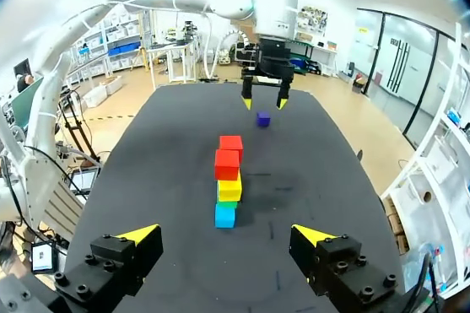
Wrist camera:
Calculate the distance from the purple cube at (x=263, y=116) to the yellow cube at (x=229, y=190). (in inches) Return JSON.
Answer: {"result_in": 12.1}
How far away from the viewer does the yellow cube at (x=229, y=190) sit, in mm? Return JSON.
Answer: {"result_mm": 235}
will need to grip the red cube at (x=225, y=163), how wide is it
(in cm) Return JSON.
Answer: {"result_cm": 3.1}
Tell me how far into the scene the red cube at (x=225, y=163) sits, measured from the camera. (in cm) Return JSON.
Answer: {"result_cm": 22.5}
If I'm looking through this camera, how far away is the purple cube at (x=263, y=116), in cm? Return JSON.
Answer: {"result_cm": 47.6}
